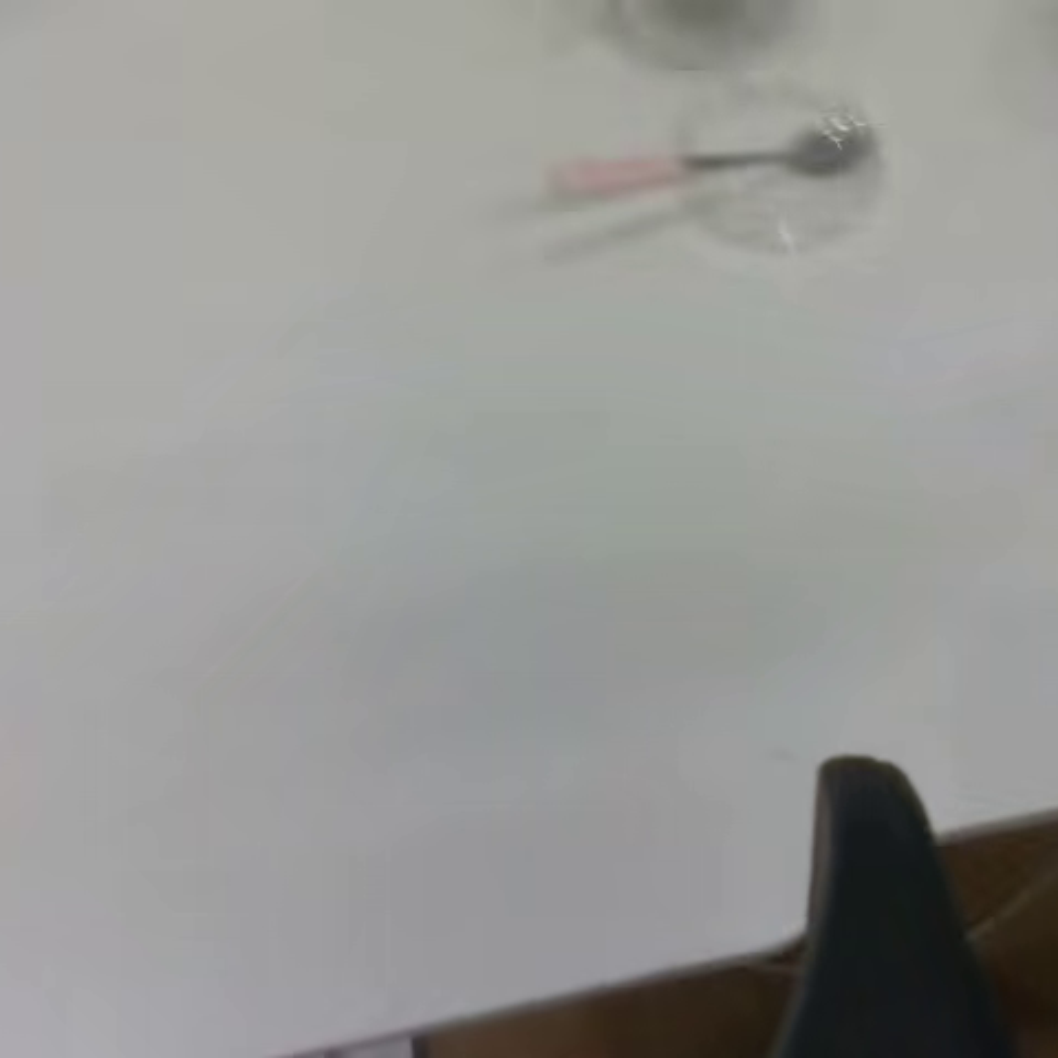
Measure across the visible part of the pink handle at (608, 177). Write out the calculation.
Real span ≈ 5.8 cm
Opposite edges: (549, 181), (686, 172)
Span in the image = √((686 - 549)² + (181 - 172)²) = 137 px
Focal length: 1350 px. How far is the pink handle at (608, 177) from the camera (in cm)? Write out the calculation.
Distance = focal length × real span / span in the image = 1350 × 5.8 / 137 = 57.2 cm
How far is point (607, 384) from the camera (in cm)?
53.6
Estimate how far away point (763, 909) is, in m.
0.450
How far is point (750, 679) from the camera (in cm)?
48.3
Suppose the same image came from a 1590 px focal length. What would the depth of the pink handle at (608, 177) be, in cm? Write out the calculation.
Distance = focal length × real span / span in the image = 1590 × 5.8 / 137 = 67.3 cm
